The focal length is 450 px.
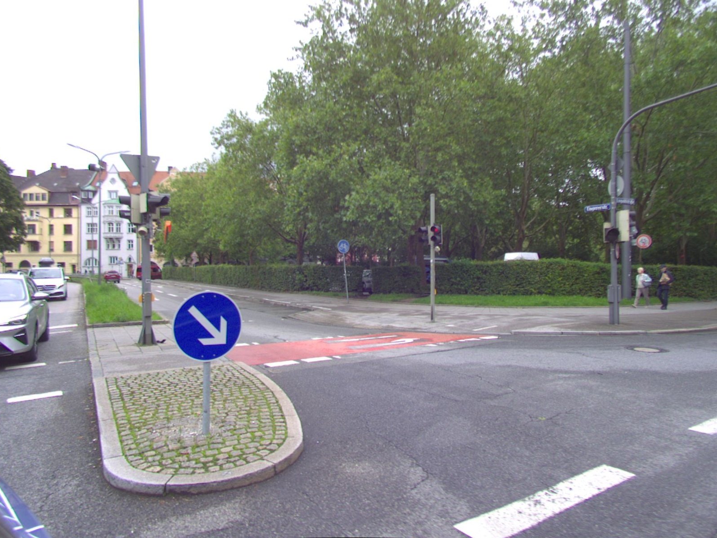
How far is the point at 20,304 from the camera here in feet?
26.4

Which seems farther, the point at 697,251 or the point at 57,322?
the point at 697,251

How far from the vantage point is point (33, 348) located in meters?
7.70

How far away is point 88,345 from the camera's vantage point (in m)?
9.45

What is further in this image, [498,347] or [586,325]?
[586,325]

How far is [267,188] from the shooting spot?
1420 inches

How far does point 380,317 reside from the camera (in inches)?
601

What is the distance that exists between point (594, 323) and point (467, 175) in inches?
412

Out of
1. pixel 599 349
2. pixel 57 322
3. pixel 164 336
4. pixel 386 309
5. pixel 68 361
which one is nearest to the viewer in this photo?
pixel 68 361

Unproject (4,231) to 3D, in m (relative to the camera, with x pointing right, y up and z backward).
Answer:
(-43.10, 4.50, -53.84)

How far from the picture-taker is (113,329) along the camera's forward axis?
1198 cm

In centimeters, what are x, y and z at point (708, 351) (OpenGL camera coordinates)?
(682, -156, -882)

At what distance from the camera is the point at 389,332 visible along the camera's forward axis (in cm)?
1215

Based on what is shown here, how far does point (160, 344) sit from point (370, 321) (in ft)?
22.0

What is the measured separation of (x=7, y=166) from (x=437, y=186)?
207 ft

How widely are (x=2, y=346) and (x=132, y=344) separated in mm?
2628

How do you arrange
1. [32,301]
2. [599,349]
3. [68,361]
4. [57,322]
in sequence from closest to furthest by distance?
[68,361] → [32,301] → [599,349] → [57,322]

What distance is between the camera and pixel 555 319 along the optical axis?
46.0ft

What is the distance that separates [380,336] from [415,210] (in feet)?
34.1

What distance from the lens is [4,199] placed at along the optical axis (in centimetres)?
5482

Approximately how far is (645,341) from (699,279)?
15724 mm

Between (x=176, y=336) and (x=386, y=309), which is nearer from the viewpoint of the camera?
(x=176, y=336)

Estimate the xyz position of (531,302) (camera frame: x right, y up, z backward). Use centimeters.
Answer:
(704, -133, -1826)
